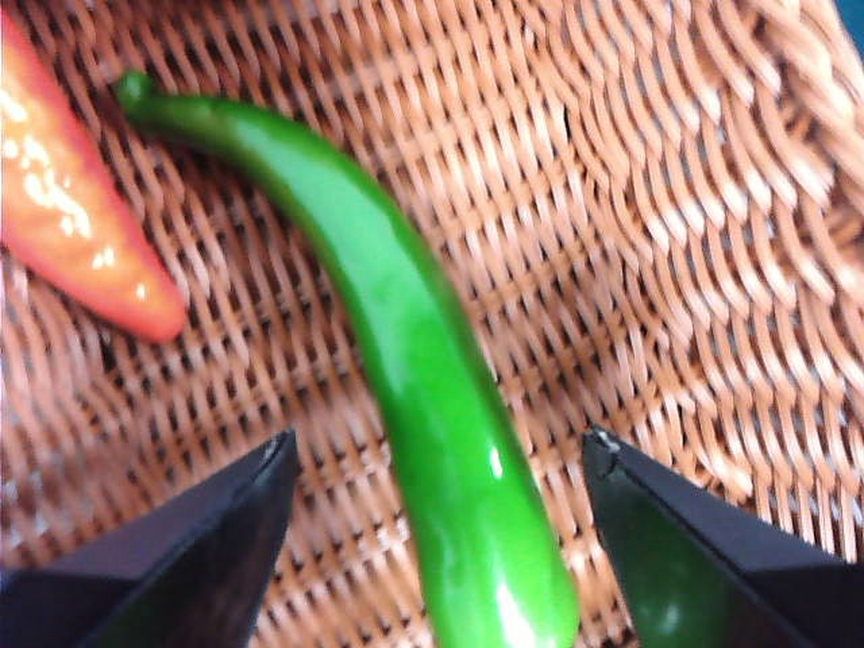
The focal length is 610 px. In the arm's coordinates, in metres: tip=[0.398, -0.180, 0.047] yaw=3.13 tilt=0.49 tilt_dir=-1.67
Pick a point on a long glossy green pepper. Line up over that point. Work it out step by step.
Long glossy green pepper: pixel (407, 324)
Where the gripper would land: (441, 448)
Offset right in the image ≈ -0.007 m
Offset up in the image ≈ 0.025 m
Image right, in the arm's axes = (cos(yaw), sin(yaw)) = (cos(3.13), sin(3.13)) = (-1.000, 0.012)
Image up, in the arm's axes = (-sin(yaw), cos(yaw)) = (-0.012, -1.000)
Move = offset right * image right + offset up * image up = -0.007 * (-1.000, 0.012) + 0.025 * (-0.012, -1.000) = (0.007, -0.025) m
Goal = tip + move = (0.398, -0.180) + (0.007, -0.025) = (0.405, -0.205) m
Distance to move = sqrt(0.007^2 + (-0.025)^2) = 0.026 m
Already lined up (within 0.02 m)? 0.026 >= 0.02, so no
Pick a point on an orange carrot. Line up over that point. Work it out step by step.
Orange carrot: pixel (69, 230)
Where the gripper would land: (441, 448)
Offset right in the image ≈ -0.077 m
Offset up in the image ≈ 0.046 m
Image right, in the arm's axes = (cos(yaw), sin(yaw)) = (cos(3.13), sin(3.13)) = (-1.000, 0.012)
Image up, in the arm's axes = (-sin(yaw), cos(yaw)) = (-0.012, -1.000)
Move = offset right * image right + offset up * image up = -0.077 * (-1.000, 0.012) + 0.046 * (-0.012, -1.000) = (0.076, -0.047) m
Goal = tip + move = (0.398, -0.180) + (0.076, -0.047) = (0.474, -0.227) m
Distance to move = sqrt(0.076^2 + (-0.047)^2) = 0.089 m
Already lined up (within 0.02 m)? 0.089 >= 0.02, so no
